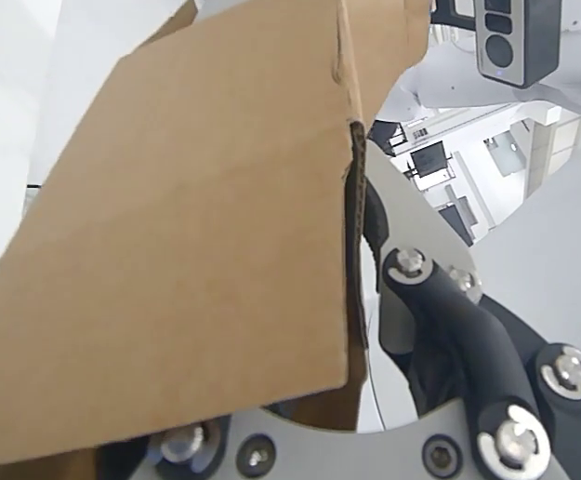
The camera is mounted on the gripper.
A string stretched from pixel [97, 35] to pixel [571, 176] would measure 178.8 centimetres.
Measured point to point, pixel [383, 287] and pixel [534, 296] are 29.9 centimetres apart.
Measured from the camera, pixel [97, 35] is 164.9 centimetres away.
